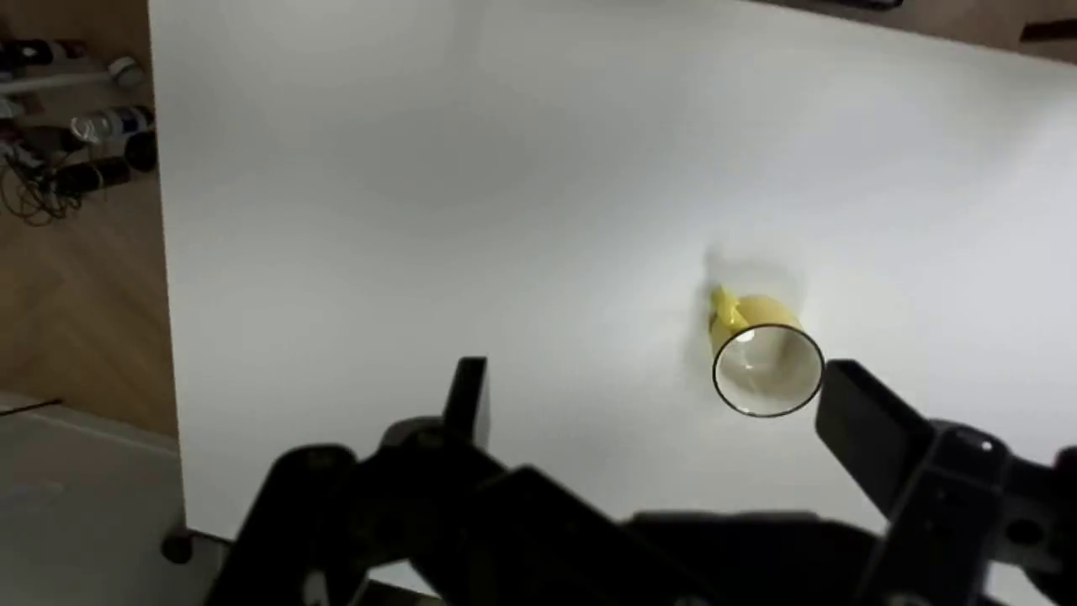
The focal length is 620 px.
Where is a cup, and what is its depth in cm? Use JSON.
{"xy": [768, 356], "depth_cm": 60.9}
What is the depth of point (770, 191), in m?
0.557
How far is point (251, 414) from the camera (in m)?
0.764
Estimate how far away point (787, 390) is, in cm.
57.3
